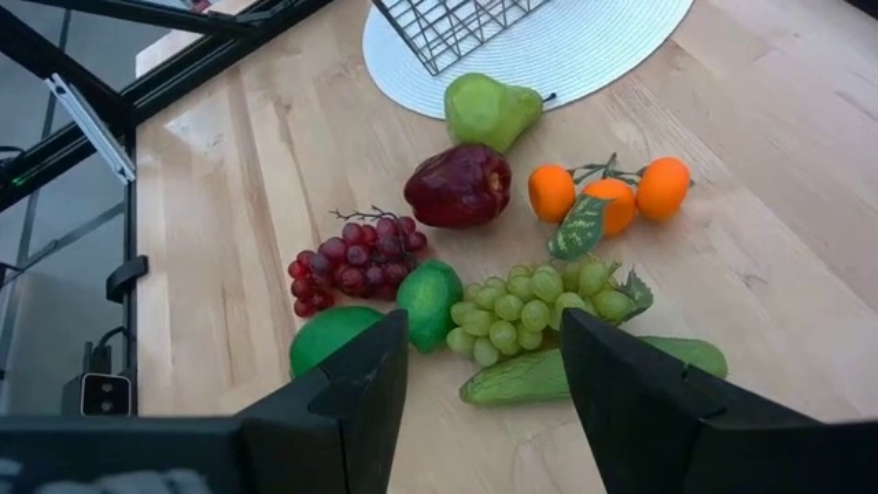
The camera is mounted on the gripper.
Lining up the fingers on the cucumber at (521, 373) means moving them 1.6 inches right and 4.8 inches down.
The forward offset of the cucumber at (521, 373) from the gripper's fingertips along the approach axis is 5.7 inches.
